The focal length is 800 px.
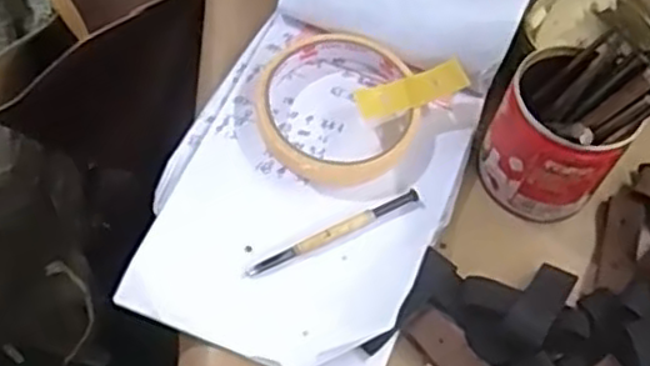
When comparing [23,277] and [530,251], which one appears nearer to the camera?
[530,251]

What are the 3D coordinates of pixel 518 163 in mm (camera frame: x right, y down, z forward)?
(97, -10, 400)

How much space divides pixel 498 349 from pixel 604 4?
0.726ft

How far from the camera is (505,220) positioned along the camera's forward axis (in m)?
0.426

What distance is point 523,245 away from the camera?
1.370 feet

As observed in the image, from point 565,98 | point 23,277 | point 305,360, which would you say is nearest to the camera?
point 305,360

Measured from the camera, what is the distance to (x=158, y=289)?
0.379 m

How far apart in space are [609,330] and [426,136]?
0.137 m

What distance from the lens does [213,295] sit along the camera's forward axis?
37.9cm

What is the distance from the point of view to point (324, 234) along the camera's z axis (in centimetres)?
39.9

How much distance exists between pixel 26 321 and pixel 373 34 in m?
0.604

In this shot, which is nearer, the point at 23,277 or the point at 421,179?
the point at 421,179

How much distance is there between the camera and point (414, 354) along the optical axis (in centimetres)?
37.8

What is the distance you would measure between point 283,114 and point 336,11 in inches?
2.79

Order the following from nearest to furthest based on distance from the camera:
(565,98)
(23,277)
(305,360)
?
1. (305,360)
2. (565,98)
3. (23,277)

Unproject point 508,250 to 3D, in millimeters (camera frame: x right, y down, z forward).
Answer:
(95, 35, 415)

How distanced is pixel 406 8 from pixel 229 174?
0.460 feet

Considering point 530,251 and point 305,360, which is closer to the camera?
point 305,360

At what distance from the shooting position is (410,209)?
16.21 inches

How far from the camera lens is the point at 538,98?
1.388 ft

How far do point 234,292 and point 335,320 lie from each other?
5.0cm

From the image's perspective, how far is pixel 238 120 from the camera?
430 millimetres

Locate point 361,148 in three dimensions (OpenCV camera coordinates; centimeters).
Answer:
(2.0, -1.9, 42.8)
